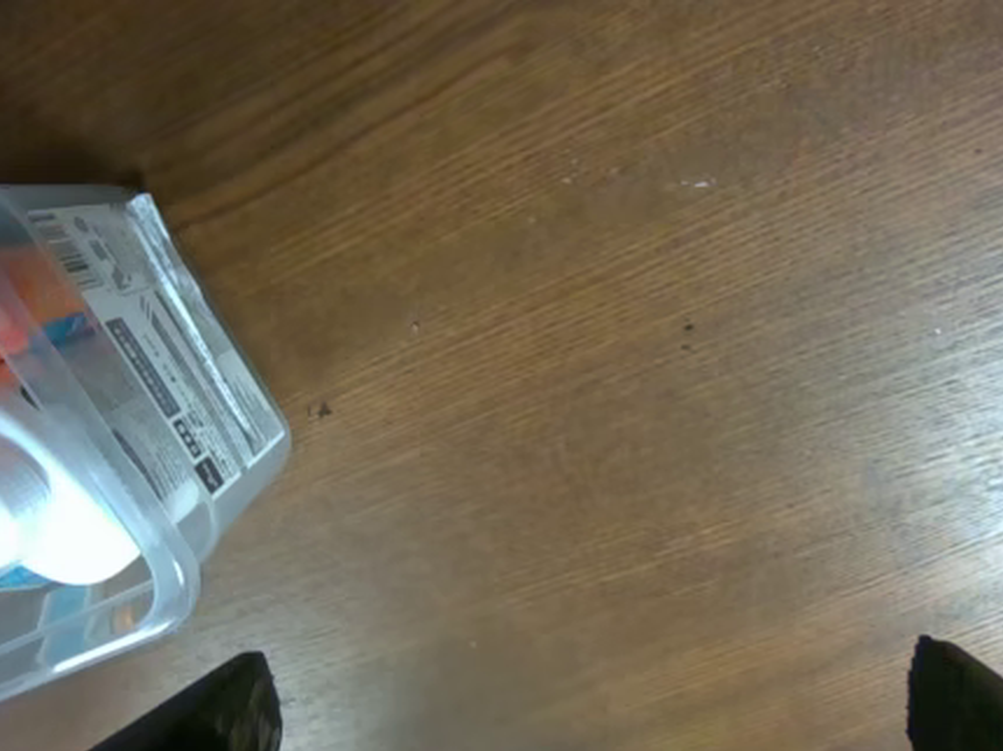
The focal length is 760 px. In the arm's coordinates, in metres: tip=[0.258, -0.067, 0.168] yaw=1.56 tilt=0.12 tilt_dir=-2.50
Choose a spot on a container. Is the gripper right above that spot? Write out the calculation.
Container: pixel (157, 430)
Going straight down, the gripper lands at: (604, 352)
Offset right in the image ≈ -0.121 m
Offset up in the image ≈ -0.007 m
Image right, in the arm's axes = (cos(yaw), sin(yaw)) = (cos(1.56), sin(1.56)) = (0.011, 1.000)
Image up, in the arm's axes = (-sin(yaw), cos(yaw)) = (-1.000, 0.011)
Move = offset right × image right + offset up × image up = -0.121 × (0.011, 1.000) + (-0.007) × (-1.000, 0.011) = (0.006, -0.121) m
Target = tip + move = (0.258, -0.067) + (0.006, -0.121) = (0.264, -0.188) m
Distance to move = √(0.006² + (-0.121)²) = 0.121 m
Lined up (within 0.02 m)? 0.121 ≥ 0.02, so no
